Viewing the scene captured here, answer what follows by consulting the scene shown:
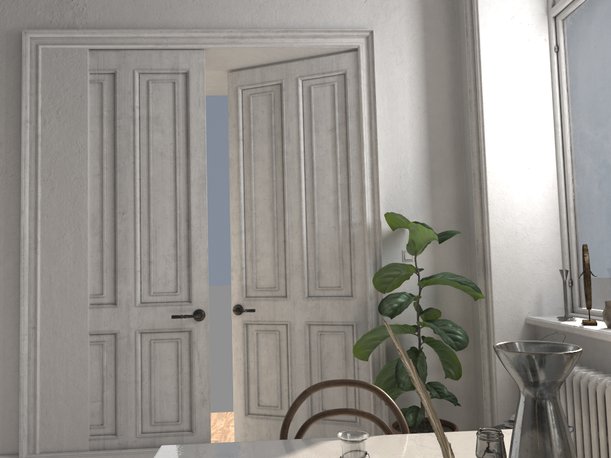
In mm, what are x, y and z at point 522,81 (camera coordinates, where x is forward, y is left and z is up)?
(3387, -1392, 974)

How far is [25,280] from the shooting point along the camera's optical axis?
3.45 m

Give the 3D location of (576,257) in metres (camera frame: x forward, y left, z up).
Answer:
(3.24, -1.66, -0.15)

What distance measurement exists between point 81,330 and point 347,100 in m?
2.38

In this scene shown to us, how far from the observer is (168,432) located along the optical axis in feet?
11.5

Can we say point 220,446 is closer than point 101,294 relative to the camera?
Yes

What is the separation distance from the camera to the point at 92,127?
11.9 ft

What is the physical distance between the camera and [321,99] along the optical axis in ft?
12.5

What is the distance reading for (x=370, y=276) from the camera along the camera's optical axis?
11.8 ft

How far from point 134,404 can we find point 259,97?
92.3 inches

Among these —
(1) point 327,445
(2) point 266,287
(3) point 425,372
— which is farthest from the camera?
(2) point 266,287

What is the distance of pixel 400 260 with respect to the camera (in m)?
3.63

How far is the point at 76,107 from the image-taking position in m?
3.58

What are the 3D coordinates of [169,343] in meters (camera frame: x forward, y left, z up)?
(3.55, 0.91, -0.74)

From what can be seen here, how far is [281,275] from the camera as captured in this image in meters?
3.86

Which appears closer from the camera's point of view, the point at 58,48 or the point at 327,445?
the point at 327,445

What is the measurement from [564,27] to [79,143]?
323 centimetres

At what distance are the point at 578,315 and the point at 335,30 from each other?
2.43 meters

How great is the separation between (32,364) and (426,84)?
10.7 ft

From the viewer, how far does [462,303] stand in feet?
11.9

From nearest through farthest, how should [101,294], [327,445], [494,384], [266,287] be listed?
[327,445]
[494,384]
[101,294]
[266,287]

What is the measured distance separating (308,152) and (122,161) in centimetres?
129

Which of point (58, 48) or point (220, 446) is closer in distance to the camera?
point (220, 446)
